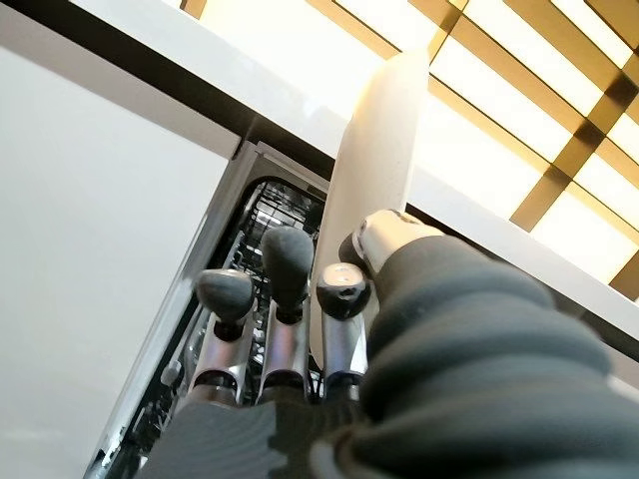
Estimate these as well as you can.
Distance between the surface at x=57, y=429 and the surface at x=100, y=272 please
26 centimetres
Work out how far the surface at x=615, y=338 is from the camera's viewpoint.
41 centimetres
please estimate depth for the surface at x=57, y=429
42 centimetres
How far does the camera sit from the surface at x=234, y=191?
35 centimetres
